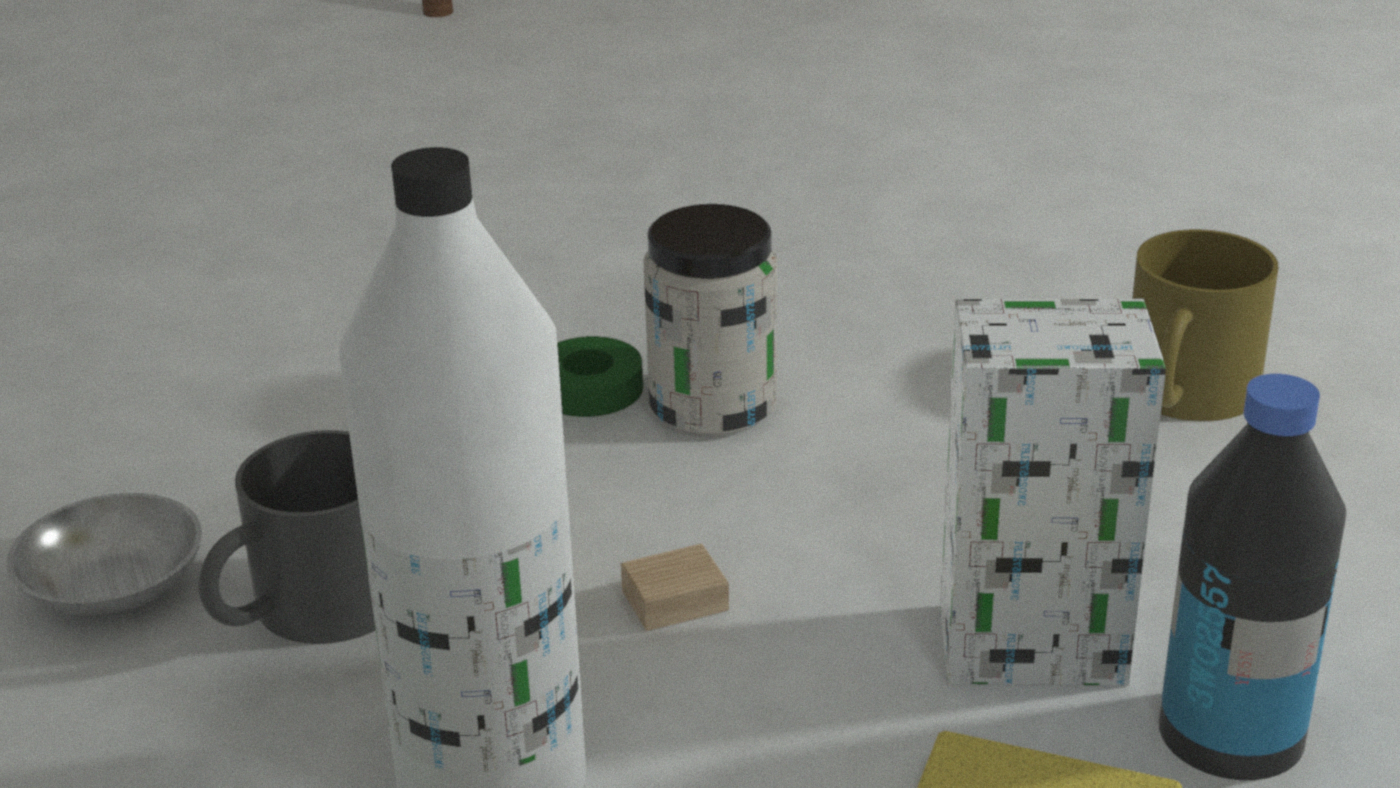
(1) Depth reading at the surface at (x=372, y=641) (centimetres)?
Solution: 100.2 cm
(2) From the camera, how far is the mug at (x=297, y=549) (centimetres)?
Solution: 97.1 cm
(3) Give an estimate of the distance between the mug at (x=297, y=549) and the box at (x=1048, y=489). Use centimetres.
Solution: 36.8 cm
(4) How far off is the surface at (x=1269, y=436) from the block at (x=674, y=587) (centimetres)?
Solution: 31.9 cm
